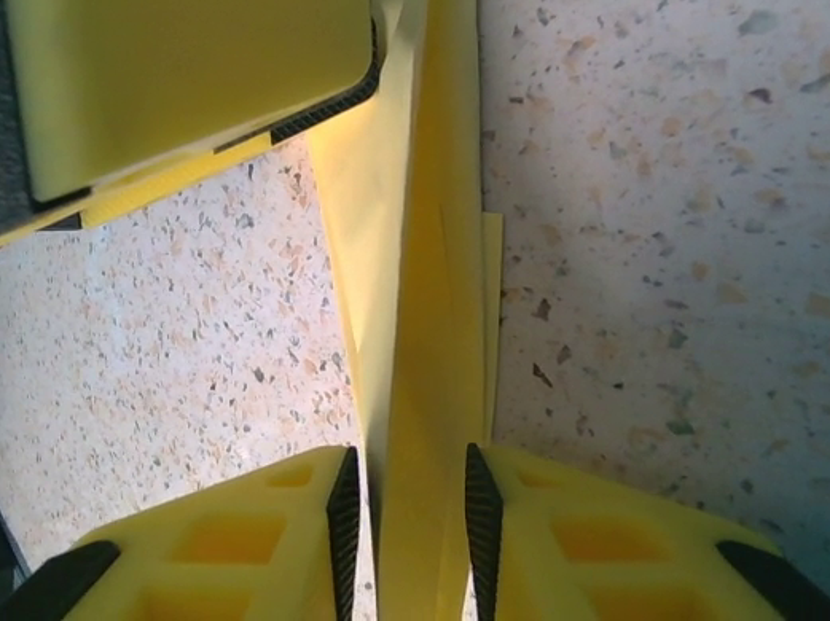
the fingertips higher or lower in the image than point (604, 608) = higher
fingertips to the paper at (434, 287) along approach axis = 0.7 in
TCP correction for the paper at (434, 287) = 0.1 in right / 0.9 in up
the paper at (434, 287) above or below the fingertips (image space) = above
